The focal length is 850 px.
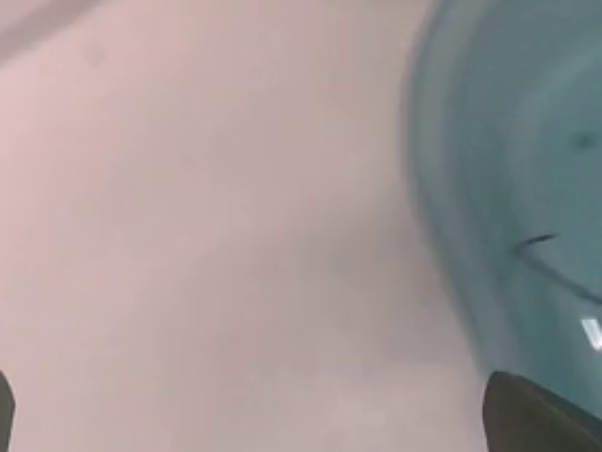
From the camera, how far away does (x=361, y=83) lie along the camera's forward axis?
362 mm

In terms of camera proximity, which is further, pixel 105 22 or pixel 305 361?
pixel 105 22

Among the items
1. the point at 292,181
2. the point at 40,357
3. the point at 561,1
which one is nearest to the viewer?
the point at 561,1

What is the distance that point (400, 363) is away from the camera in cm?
35.1

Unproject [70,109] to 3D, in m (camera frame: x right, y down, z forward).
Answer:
(-0.109, -0.054, 0.399)

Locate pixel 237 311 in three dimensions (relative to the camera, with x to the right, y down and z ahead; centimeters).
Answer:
(-2.8, 3.8, 37.1)

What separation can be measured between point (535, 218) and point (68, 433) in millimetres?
231

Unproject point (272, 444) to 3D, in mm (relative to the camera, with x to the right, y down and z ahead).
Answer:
(-12, 95, 363)

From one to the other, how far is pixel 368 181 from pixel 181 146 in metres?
0.087

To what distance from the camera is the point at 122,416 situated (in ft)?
1.254

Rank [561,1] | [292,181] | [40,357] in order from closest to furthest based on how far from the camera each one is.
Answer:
[561,1]
[292,181]
[40,357]

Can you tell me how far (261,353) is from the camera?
367 millimetres

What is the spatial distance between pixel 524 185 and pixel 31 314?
9.12 inches

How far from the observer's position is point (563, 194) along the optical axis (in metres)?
0.340

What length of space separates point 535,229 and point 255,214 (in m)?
0.117

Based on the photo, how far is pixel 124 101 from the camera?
1.286 feet

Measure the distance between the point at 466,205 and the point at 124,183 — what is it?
0.502 ft

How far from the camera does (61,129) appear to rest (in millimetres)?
400

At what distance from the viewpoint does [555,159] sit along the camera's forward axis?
1.120 feet

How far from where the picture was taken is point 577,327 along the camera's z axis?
0.335m

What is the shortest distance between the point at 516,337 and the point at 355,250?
0.074m

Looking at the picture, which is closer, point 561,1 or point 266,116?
point 561,1
